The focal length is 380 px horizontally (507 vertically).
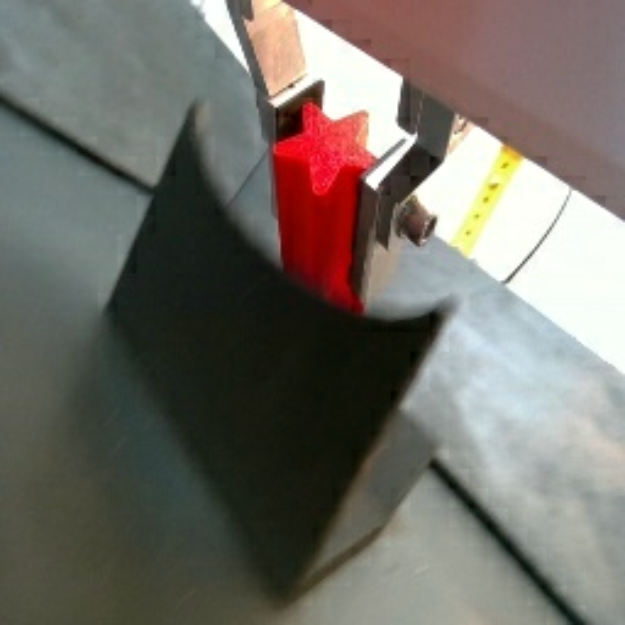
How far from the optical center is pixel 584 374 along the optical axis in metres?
0.348

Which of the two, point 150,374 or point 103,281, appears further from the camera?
point 103,281

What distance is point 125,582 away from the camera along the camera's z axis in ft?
0.265

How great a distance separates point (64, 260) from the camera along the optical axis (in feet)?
0.557

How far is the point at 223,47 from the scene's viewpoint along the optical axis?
49.6 cm

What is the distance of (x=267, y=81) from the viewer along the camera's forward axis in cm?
12.1

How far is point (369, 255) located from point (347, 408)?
3.6 cm

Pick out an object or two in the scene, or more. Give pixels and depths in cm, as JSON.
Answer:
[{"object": "fixture", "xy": [257, 394], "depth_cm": 11.9}]

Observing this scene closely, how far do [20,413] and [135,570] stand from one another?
4.3 centimetres

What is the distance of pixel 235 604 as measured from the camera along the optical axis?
9.4cm

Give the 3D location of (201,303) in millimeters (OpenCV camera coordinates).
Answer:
(-37, -3, 136)

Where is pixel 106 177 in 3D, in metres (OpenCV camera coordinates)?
(-0.171, -0.089, 0.327)

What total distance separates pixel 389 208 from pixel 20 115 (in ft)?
1.028

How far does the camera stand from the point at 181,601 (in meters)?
0.086

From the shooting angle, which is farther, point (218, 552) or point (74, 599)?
point (218, 552)

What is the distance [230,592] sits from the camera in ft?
0.315

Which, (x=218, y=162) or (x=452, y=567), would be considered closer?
(x=452, y=567)

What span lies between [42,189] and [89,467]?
0.569ft
